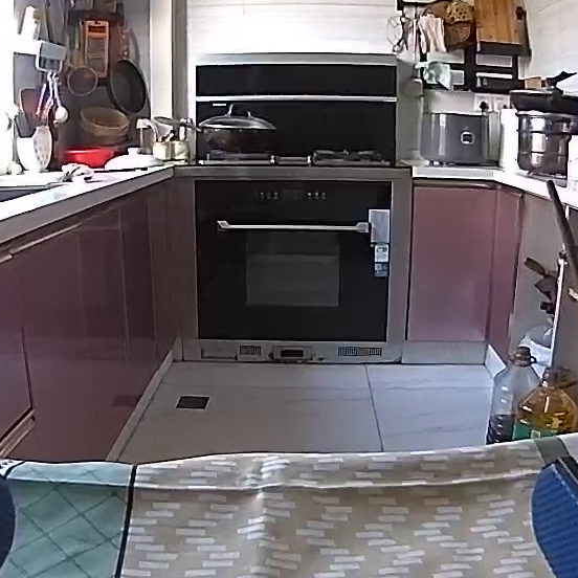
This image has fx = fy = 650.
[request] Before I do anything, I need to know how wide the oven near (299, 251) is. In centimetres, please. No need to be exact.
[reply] Approximately 81 centimeters.
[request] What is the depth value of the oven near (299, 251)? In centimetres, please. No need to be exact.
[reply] Approximately 247 centimeters.
